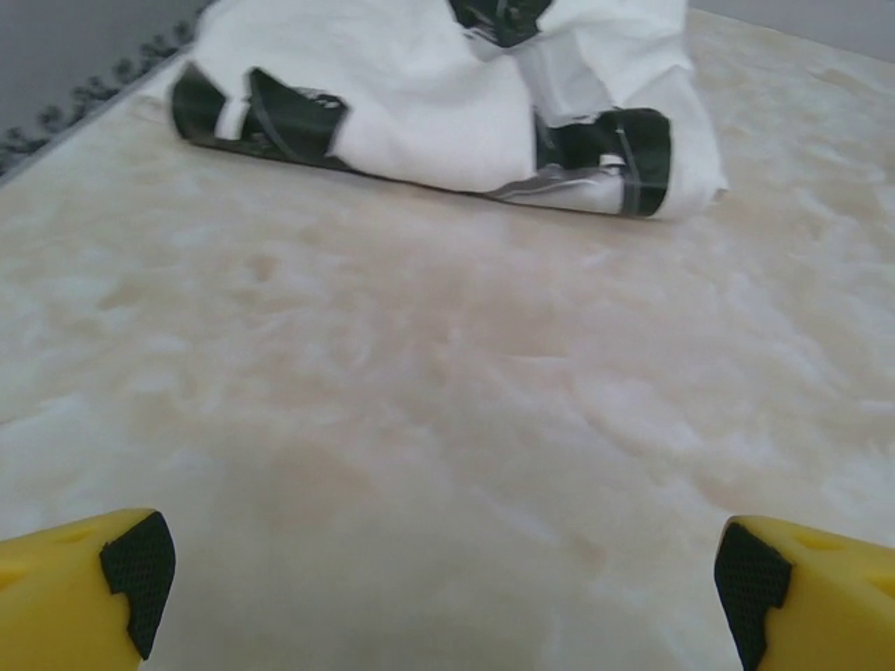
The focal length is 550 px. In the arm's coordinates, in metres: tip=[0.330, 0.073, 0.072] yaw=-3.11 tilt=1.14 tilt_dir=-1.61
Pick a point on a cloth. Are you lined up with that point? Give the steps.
Cloth: pixel (561, 104)
Where the gripper would land if it went straight down: (403, 618)
Error right in the image ≈ 0.056 m
Error up in the image ≈ 0.204 m
Image right, in the arm's axes = (cos(yaw), sin(yaw)) = (cos(-3.11), sin(-3.11)) = (-1.000, -0.032)
Image up, in the arm's axes = (-sin(yaw), cos(yaw)) = (0.032, -1.000)
Move = error right × image right + error up × image up = 0.056 × (-1.000, -0.032) + 0.204 × (0.032, -1.000) = (-0.049, -0.206) m
Target = tip + move = (0.330, 0.073) + (-0.049, -0.206) = (0.281, -0.133) m
Length of the move = √((-0.049)² + (-0.206)²) = 0.212 m
Lined up (within 0.02 m)? 0.212 ≥ 0.02, so no
